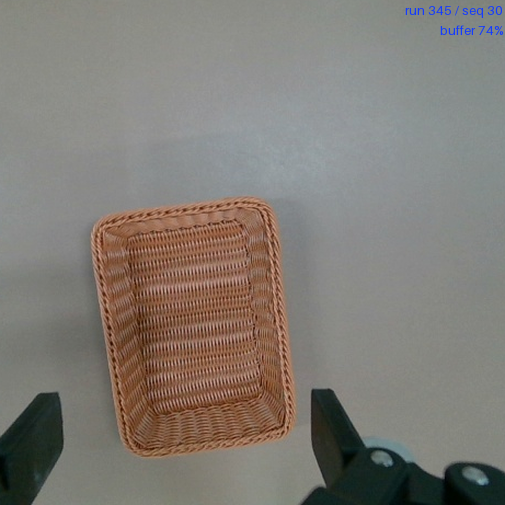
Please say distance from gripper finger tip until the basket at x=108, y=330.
43.0 centimetres
